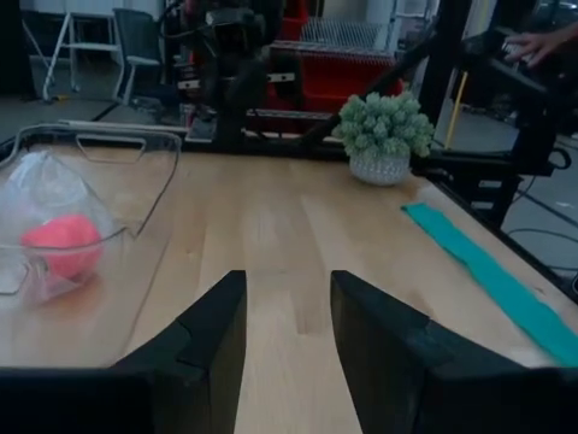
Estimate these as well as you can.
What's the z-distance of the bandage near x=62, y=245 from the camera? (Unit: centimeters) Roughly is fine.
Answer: 32 cm
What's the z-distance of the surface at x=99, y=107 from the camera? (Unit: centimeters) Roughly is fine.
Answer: 389 cm
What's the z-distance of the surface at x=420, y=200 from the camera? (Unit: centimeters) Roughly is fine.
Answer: 62 cm
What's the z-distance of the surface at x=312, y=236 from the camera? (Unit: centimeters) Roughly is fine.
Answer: 47 cm
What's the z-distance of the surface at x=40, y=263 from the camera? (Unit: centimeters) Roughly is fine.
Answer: 30 cm
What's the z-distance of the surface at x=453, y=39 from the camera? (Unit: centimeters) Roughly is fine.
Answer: 67 cm
